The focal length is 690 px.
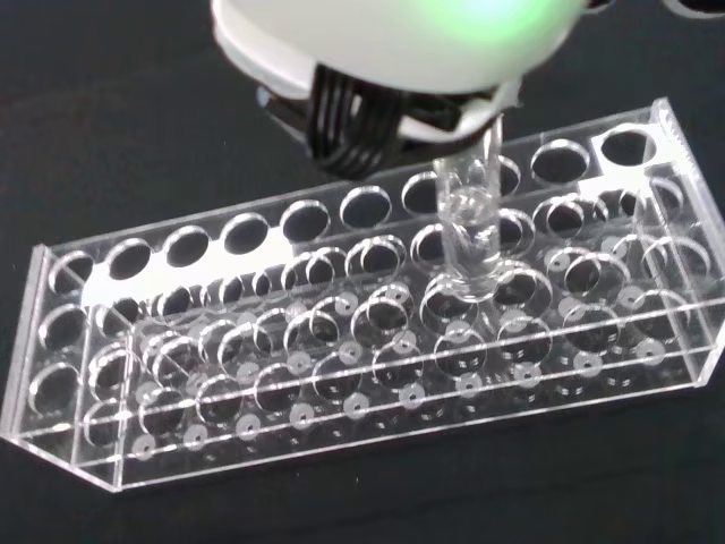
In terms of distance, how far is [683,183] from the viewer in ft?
0.758

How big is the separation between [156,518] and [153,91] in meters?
0.261

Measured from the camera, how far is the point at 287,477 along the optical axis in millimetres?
285

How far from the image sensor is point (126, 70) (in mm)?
447

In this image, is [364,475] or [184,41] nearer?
[364,475]

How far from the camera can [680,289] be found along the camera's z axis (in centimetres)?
22.6

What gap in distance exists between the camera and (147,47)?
1.493 feet

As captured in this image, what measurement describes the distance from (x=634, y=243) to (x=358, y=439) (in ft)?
0.434

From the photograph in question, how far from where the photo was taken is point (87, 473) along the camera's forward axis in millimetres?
282

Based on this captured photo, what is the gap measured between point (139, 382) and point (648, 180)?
202mm

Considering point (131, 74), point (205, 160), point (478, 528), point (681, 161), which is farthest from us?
point (131, 74)

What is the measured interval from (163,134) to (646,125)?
0.273m

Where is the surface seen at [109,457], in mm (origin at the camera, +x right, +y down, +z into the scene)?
(-104, 75, 283)

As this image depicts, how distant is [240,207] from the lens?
0.272 meters

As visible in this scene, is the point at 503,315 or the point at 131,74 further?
the point at 131,74

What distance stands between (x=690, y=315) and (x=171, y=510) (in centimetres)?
21.7

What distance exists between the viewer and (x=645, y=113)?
25.0 cm

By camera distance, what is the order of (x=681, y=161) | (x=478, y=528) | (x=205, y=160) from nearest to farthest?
(x=681, y=161)
(x=478, y=528)
(x=205, y=160)

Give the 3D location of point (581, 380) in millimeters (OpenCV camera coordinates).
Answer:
(86, 43, 277)

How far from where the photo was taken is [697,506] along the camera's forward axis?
0.810ft

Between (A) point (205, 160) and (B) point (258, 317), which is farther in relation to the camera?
(A) point (205, 160)

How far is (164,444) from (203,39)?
0.885ft

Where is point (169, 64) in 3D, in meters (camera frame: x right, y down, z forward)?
(-0.124, -0.133, 0.441)
